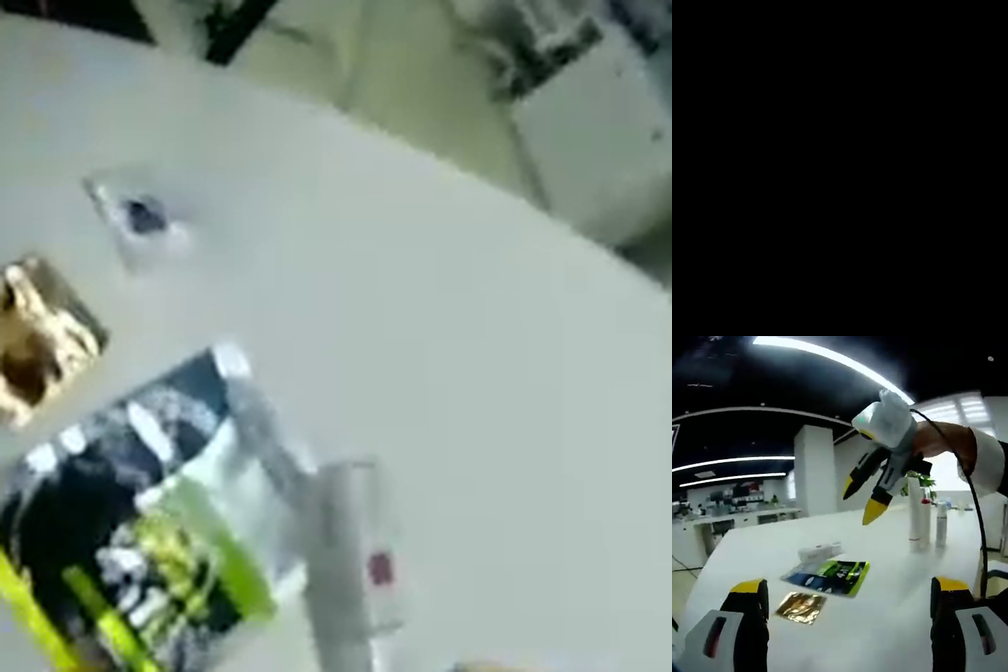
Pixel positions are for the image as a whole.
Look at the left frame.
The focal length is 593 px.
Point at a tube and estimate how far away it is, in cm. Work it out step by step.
Pixel: (354, 582)
Edges: (307, 594), (397, 582)
Size in pixels = sqrt((397 - 307)**2 + (594 - 582)**2) = 91 px
Actual size ~ 4.2 cm
Depth = focal length * actual size / size in pixels = 593 * 4.2 / 91 = 27.4 cm
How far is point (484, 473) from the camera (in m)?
0.381
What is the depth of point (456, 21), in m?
2.802
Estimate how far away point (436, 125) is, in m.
2.093
